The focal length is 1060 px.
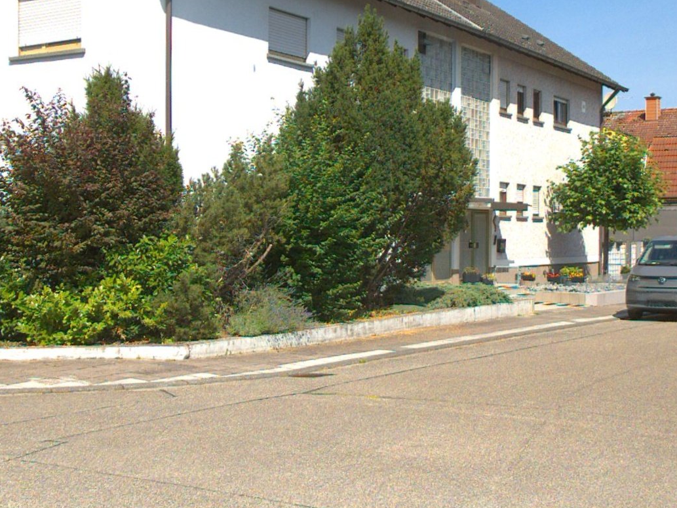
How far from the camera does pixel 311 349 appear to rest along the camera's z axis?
15.8 m

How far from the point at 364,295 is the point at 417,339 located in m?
1.86

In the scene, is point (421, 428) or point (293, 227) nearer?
point (421, 428)

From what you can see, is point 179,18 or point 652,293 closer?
point 179,18

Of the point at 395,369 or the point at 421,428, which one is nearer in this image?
the point at 421,428

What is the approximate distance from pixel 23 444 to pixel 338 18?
15759 millimetres

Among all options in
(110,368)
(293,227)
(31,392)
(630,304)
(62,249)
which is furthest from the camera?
(630,304)

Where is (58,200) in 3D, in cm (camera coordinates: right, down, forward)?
(-375, -69, 1405)

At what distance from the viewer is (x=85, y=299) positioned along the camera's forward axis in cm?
1455

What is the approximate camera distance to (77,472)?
23.5 feet

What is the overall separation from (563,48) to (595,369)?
27.2 m

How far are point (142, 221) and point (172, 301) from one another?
58.4 inches

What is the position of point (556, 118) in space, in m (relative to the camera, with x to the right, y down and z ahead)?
(7.06, -4.17, 34.27)

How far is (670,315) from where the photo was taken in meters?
25.4

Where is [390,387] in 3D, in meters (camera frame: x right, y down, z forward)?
(0.56, 1.39, 11.61)

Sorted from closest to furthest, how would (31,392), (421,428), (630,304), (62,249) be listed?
(421,428) → (31,392) → (62,249) → (630,304)

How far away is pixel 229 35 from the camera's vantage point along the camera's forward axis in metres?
19.3

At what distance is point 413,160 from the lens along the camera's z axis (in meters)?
18.2

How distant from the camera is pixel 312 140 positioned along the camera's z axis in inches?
731

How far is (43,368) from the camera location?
1276 cm

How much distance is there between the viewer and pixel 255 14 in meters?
20.0

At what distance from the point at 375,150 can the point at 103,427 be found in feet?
32.7

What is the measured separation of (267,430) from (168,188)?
7293 millimetres
